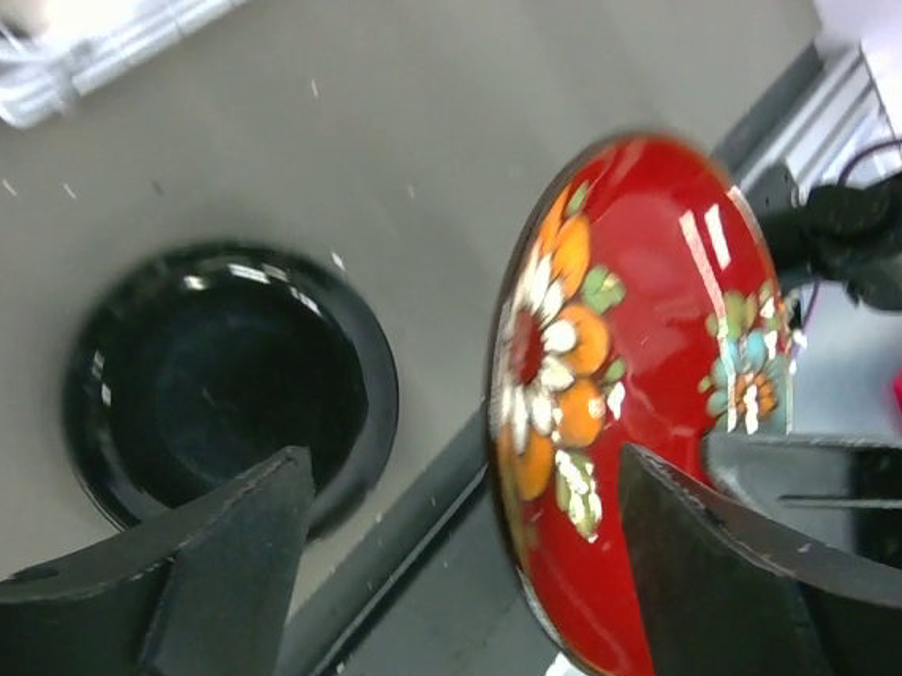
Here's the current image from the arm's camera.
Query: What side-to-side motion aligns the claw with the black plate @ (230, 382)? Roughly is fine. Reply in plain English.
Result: Something like 11 cm left.
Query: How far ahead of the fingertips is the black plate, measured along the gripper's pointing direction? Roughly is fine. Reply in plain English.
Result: The black plate is 10 cm ahead.
